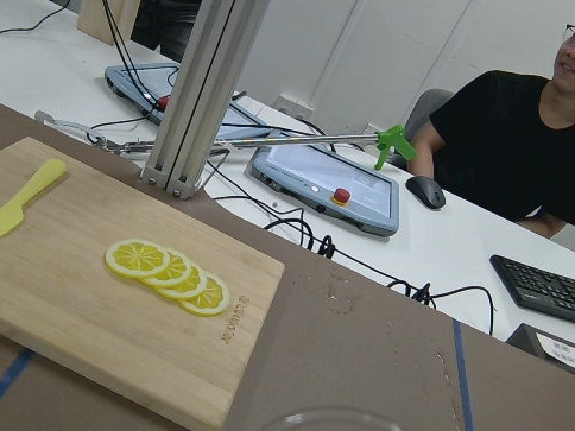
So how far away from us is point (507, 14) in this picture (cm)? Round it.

That's 226 centimeters.

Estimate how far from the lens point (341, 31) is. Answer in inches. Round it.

94 inches, roughly.

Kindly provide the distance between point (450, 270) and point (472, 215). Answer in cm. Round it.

Around 31 centimeters.

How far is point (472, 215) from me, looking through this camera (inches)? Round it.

Close to 51 inches.

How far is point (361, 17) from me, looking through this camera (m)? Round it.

Close to 2.36 meters.

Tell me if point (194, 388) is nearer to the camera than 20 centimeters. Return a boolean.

false

